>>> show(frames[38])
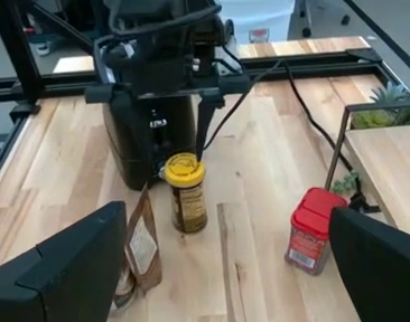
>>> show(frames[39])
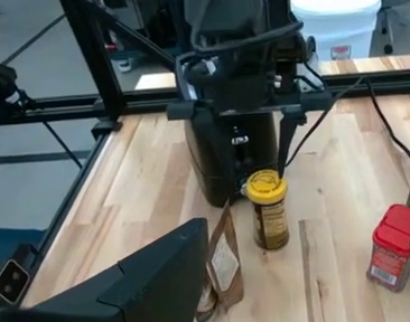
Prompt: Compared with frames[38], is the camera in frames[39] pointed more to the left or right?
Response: Left

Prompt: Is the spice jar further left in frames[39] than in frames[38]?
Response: No

